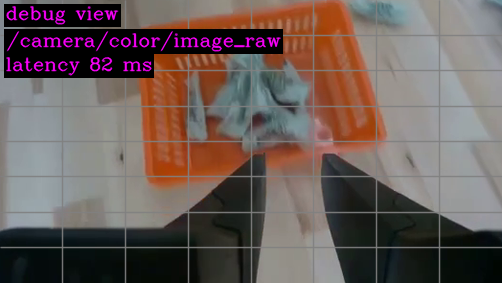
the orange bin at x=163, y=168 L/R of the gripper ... Left
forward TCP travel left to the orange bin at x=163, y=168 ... 3 in
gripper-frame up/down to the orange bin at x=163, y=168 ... Down 2 in
